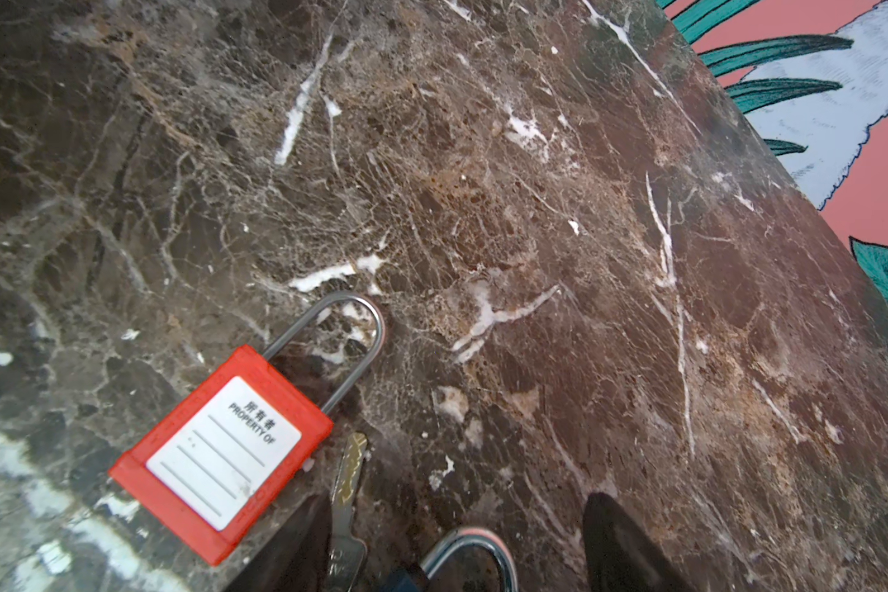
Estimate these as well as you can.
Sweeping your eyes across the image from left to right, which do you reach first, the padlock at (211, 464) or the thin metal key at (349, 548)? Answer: the padlock
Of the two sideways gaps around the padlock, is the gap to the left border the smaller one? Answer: yes
